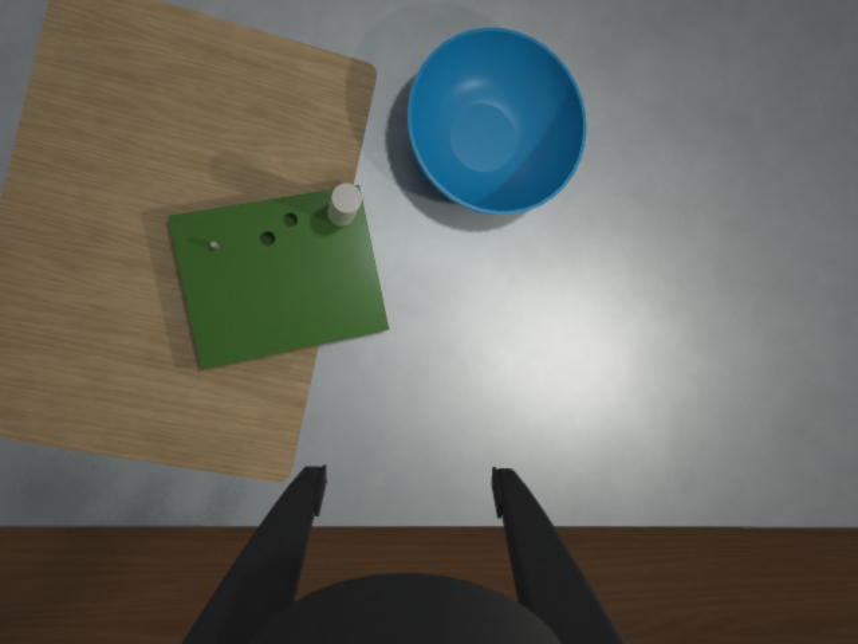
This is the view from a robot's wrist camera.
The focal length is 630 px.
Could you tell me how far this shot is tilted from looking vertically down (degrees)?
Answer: 12
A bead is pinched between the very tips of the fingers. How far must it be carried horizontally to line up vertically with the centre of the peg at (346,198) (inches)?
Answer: 5
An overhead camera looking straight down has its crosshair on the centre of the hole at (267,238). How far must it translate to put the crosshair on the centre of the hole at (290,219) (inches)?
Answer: 1
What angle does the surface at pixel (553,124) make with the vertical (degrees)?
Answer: 41
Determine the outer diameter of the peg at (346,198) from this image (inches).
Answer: 1
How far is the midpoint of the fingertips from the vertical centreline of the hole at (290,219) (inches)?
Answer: 5
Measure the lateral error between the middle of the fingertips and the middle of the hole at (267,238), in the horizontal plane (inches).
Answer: 5
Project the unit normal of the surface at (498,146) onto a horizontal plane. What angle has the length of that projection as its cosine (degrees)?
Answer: 90
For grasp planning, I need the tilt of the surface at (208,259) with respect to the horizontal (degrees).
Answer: 0
